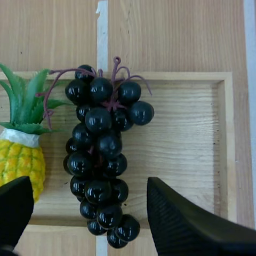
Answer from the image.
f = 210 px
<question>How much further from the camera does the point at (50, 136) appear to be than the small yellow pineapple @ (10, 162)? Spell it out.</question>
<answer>Six centimetres</answer>
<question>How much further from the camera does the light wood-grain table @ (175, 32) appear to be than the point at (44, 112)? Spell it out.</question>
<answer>Six centimetres</answer>
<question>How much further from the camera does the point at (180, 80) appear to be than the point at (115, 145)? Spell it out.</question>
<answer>Five centimetres</answer>
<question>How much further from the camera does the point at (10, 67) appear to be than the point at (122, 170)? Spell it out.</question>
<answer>Five centimetres</answer>
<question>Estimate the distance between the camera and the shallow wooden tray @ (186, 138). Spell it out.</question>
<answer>Twenty-two centimetres</answer>
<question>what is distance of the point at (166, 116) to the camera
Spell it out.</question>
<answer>Twenty-two centimetres</answer>
